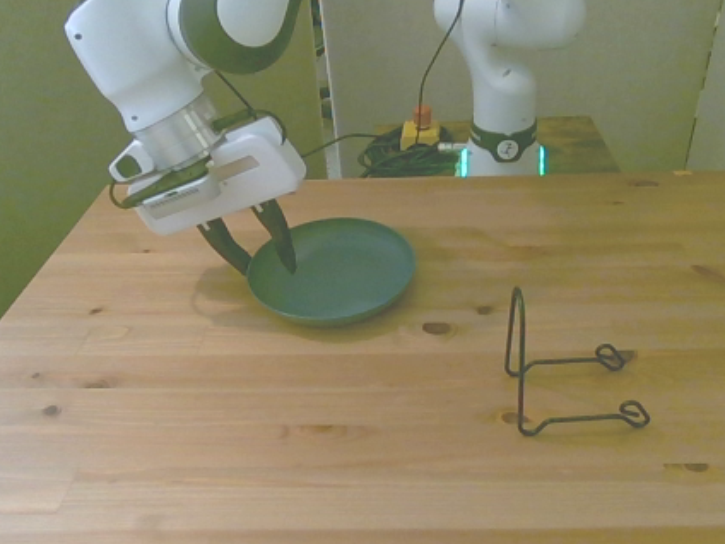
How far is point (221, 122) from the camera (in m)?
0.682
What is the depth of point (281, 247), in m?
0.753
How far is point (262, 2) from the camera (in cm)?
59.1
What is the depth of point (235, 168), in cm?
69.8
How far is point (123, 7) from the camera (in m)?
0.615
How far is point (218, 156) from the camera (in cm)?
68.9
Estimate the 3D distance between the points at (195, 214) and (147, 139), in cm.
10.8
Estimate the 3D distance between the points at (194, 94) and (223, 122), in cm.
3.8
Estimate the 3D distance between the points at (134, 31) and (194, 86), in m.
0.076
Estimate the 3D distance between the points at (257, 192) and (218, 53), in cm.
16.3
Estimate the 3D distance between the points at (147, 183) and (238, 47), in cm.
21.2
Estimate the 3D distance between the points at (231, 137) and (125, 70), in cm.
11.4
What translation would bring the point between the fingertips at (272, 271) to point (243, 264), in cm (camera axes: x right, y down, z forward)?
-3.3, -0.8, -0.3
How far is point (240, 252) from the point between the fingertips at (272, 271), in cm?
4.4
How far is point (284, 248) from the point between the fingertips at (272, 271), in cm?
5.0
